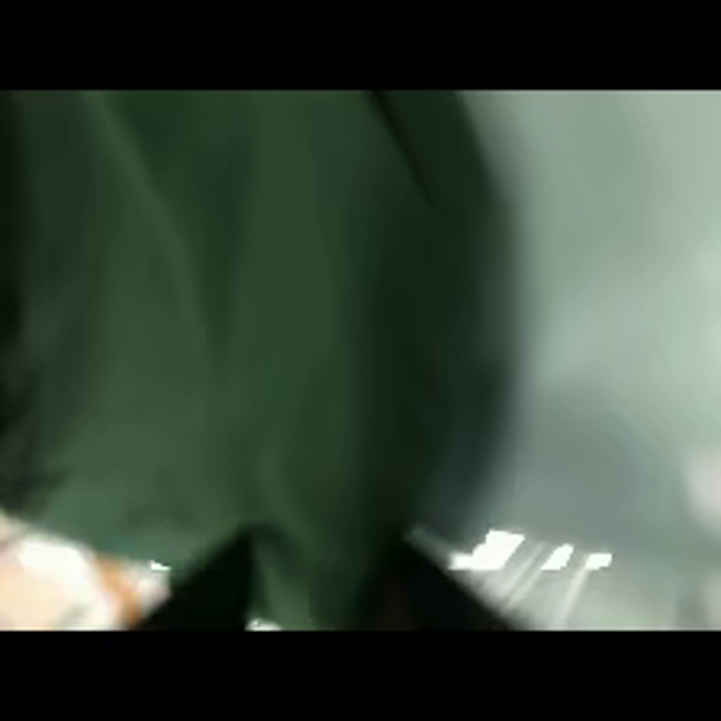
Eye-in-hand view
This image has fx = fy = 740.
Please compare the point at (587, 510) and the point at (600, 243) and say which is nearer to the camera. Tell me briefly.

The point at (600, 243) is nearer.

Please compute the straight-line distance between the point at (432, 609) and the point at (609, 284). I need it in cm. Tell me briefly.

Roughly 6.6 centimetres.

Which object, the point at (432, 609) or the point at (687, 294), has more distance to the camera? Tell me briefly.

The point at (432, 609) is the farther one.

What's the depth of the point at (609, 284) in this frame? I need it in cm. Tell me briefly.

Around 11.9 centimetres.

